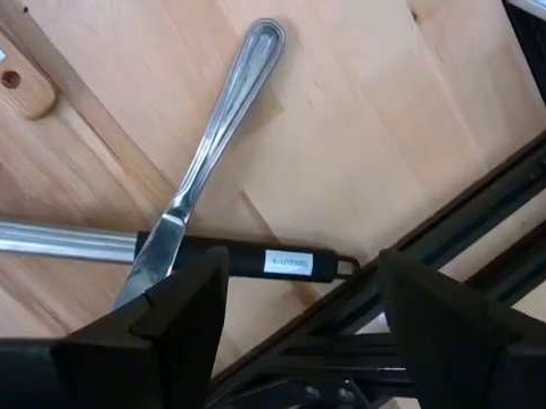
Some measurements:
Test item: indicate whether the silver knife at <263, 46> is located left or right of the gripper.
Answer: Left
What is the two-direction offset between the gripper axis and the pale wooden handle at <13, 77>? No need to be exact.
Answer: Left 0.13 m, up 0.05 m
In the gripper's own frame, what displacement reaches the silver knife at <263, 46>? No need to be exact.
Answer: Left 0.01 m, up 0.07 m, forward 0.11 m
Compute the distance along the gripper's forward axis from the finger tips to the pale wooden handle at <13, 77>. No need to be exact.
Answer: Approx. 0.08 m
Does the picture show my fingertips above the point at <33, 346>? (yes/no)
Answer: Yes
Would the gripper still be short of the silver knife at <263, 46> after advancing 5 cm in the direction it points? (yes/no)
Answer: Yes
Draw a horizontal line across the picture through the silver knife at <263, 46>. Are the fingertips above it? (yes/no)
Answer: No
